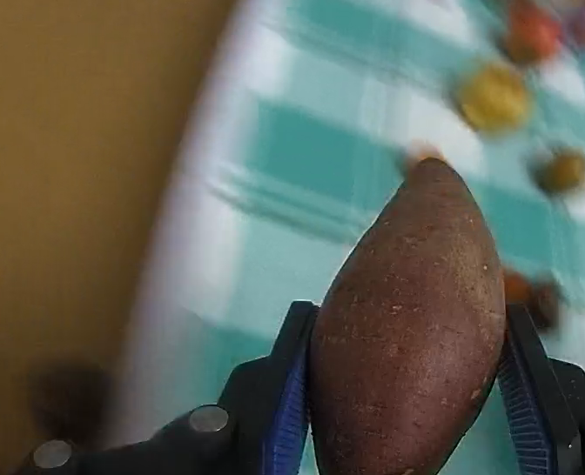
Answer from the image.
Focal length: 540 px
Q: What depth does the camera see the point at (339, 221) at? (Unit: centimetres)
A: 35
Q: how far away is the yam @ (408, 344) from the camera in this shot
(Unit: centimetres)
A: 10
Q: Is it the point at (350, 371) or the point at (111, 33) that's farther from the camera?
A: point at (111, 33)
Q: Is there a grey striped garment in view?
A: No
